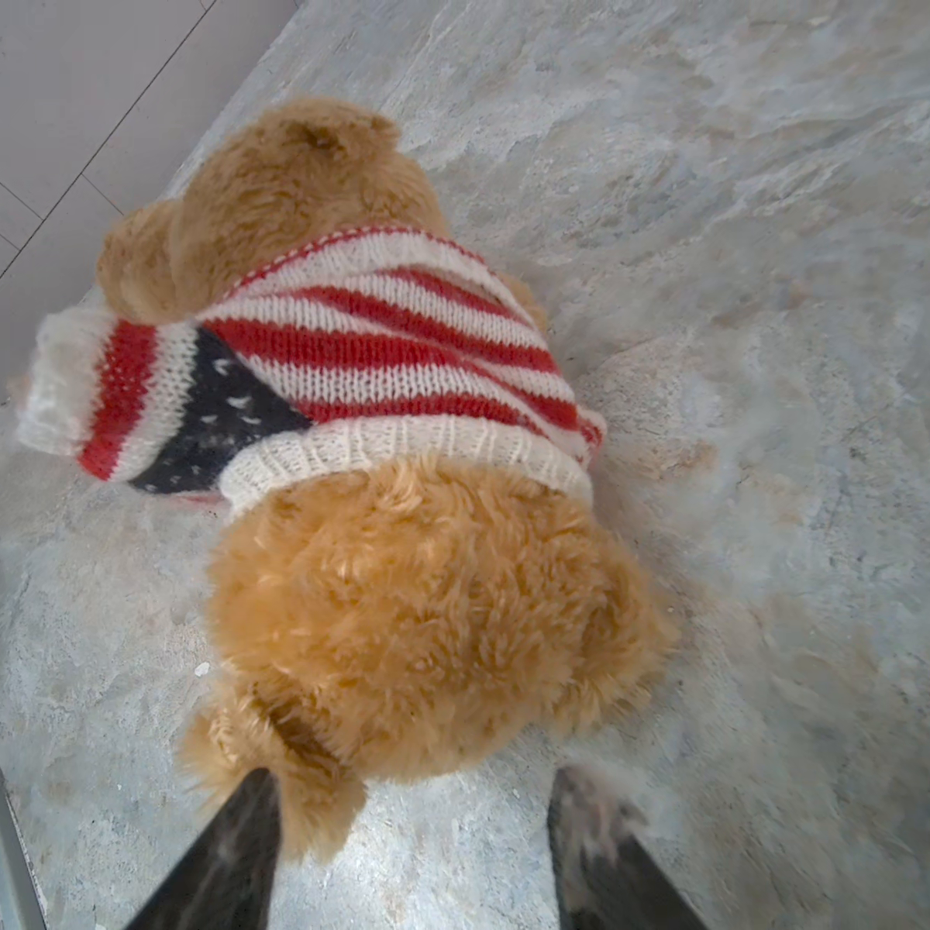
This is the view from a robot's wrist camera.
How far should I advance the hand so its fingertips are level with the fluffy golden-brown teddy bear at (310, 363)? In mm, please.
Around 67 millimeters to go.
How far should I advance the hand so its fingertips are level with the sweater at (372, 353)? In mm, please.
Around 71 millimeters to go.
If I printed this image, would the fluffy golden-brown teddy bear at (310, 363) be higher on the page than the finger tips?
Yes.
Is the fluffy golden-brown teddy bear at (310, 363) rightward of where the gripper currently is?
No
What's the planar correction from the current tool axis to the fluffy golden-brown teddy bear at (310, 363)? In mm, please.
Shift 21 millimeters left and 58 millimeters up.
